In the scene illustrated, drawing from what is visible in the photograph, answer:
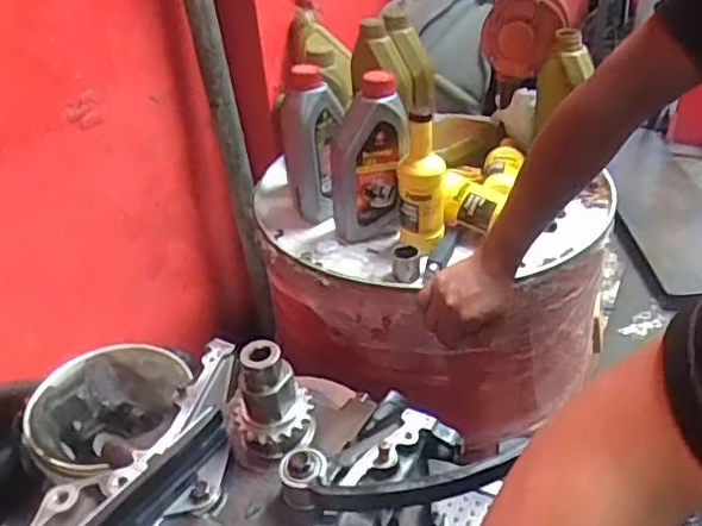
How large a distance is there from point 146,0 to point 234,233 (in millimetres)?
448

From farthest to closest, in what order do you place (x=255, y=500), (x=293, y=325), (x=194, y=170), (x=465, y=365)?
(x=194, y=170) > (x=293, y=325) > (x=465, y=365) > (x=255, y=500)

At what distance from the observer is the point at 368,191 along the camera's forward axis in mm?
950

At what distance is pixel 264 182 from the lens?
1.187 metres

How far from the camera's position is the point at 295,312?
1027 millimetres

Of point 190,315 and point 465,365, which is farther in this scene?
point 190,315

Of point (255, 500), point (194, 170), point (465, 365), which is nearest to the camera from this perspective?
point (255, 500)

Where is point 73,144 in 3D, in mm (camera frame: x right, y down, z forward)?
(-402, -171, 983)

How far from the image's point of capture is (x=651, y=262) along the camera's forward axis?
2140mm

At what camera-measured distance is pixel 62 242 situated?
3.289ft

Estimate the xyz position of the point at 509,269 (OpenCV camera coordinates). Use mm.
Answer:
(199, 8, 852)

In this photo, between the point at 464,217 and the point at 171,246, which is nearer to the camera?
the point at 464,217

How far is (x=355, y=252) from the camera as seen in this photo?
38.12 inches

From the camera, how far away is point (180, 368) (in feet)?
2.886

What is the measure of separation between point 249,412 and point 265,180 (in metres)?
0.765

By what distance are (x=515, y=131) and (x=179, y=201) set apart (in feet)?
1.947

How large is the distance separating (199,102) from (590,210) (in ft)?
2.147

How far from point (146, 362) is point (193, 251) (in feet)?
1.248

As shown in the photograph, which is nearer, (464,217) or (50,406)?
(50,406)

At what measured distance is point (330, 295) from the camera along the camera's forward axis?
0.933m

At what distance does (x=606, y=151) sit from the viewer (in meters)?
0.796

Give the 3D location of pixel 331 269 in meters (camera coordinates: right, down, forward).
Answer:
(-0.027, 0.009, 0.927)

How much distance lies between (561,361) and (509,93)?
489 millimetres
